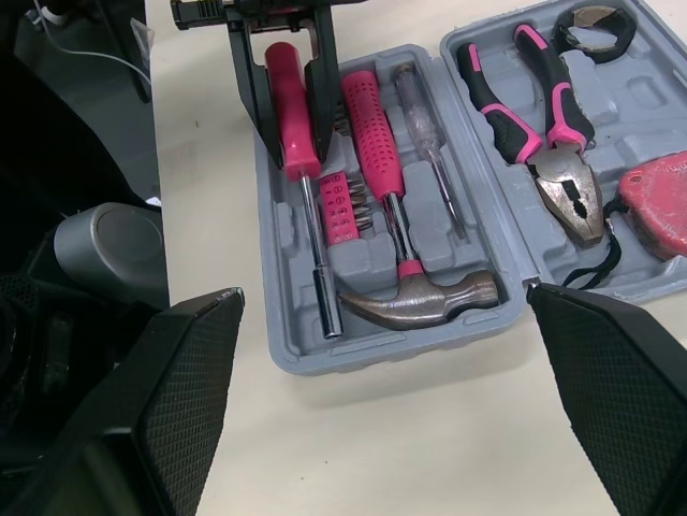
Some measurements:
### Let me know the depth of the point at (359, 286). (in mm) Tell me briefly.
Along the camera's viewing axis, the point at (359, 286) is 212 millimetres out.

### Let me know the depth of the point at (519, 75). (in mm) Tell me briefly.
Along the camera's viewing axis, the point at (519, 75) is 263 millimetres out.

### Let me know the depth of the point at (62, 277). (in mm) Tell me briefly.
Along the camera's viewing axis, the point at (62, 277) is 355 millimetres out.

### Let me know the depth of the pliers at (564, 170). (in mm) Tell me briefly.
Along the camera's viewing axis, the pliers at (564, 170) is 211 millimetres out.

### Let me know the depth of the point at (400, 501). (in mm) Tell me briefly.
Along the camera's viewing axis, the point at (400, 501) is 183 millimetres out.

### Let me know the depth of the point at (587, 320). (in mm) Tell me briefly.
Along the camera's viewing axis, the point at (587, 320) is 78 millimetres out.

